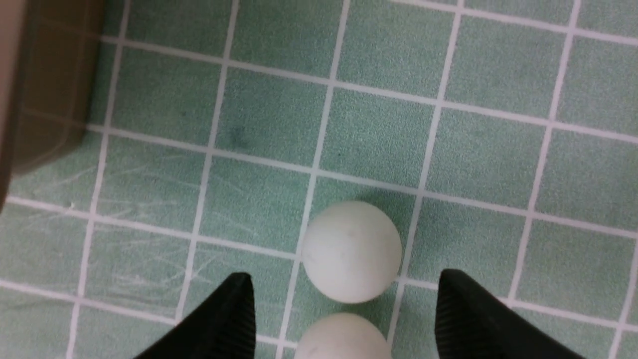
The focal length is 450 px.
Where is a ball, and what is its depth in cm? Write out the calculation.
Location: (351, 250)
Endpoints: (316, 216), (387, 287)
Span in the image = √((387 − 316)² + (287 − 216)²) = 100 px
Real span ≈ 3.9 cm
Depth = focal length × real span / span in the image = 450 × 3.9 / 100 = 17.6 cm
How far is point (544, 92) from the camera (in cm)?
19.5
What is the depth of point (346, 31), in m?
0.197
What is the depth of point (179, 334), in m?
0.085
